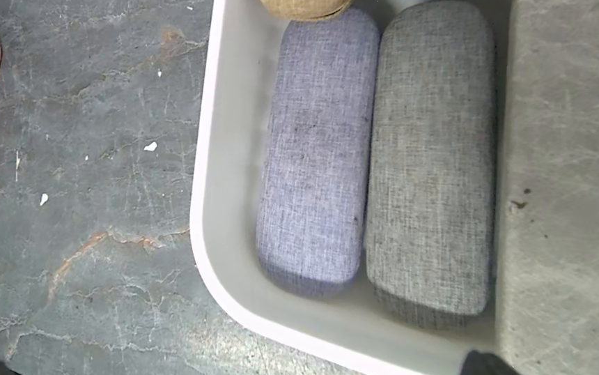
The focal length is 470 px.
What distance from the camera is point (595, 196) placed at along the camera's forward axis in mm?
198

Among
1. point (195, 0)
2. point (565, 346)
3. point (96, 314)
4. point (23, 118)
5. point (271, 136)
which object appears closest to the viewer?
point (565, 346)

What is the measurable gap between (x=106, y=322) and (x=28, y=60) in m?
0.23

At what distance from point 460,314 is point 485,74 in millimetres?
110

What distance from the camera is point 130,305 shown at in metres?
0.35

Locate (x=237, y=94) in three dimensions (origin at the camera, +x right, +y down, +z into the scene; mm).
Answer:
(-39, -53, 273)

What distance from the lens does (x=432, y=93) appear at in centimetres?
24.6

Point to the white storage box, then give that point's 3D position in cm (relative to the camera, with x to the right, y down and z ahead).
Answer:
(216,102), at (-4.8, -4.5, 25.6)

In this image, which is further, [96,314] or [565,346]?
[96,314]

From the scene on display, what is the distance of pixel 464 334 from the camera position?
10.15 inches

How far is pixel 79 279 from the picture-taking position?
368 mm

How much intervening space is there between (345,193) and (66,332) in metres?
0.26

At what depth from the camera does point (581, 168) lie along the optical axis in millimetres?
198

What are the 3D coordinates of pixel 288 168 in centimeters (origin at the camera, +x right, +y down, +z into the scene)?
(-0.8, -1.2, 26.9)

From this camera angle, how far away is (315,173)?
264 millimetres

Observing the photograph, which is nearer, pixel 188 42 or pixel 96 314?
pixel 188 42

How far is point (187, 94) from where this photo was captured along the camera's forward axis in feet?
1.11

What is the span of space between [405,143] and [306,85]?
6.2cm
